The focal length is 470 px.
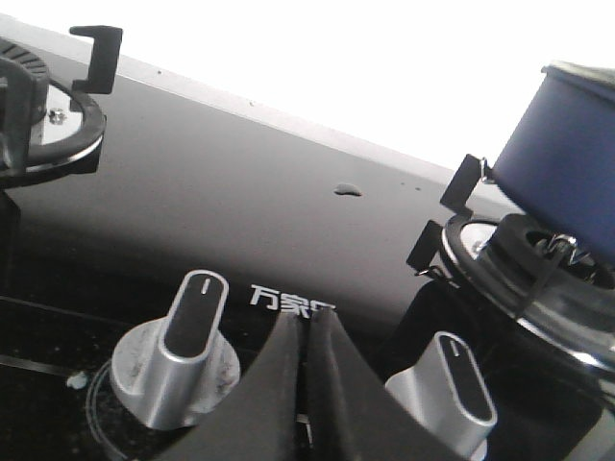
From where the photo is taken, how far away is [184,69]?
53.2 cm

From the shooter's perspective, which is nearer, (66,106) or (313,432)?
(313,432)

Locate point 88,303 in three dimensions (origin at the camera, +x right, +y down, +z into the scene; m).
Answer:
(-0.088, 0.037, 0.191)

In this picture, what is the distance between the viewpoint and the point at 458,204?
1.337 ft

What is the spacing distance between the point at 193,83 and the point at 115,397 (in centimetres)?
42.3

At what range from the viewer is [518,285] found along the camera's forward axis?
0.319 m

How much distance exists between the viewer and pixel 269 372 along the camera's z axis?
8.0 centimetres

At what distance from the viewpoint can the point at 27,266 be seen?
0.197m

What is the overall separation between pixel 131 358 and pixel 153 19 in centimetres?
44.5

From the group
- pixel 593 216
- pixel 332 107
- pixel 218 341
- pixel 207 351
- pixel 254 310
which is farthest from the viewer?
pixel 332 107

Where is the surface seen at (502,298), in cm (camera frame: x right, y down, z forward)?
(12.6, 5.7, 31.1)

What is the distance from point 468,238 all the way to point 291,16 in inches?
11.88

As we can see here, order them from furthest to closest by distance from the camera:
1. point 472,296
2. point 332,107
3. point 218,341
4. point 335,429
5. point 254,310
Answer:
point 332,107
point 472,296
point 254,310
point 218,341
point 335,429

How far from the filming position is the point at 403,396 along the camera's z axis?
179 millimetres

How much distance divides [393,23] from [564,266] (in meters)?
0.319

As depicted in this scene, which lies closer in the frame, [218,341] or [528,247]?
[218,341]

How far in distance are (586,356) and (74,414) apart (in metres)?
0.285

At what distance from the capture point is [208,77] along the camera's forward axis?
1.763 feet

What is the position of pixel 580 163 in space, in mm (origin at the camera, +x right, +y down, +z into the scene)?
(159, -28, 279)

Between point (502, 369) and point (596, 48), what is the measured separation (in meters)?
0.448

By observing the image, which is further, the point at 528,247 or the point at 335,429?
the point at 528,247

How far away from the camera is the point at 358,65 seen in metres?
0.537

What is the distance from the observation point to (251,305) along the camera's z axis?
22.4cm
